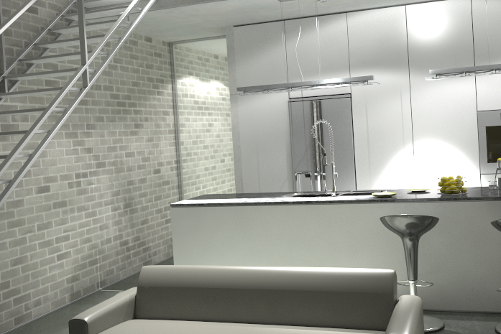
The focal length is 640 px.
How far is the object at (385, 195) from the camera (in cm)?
576.8
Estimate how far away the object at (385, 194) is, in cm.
576.8
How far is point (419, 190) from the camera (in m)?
6.045
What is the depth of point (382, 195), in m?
5.760
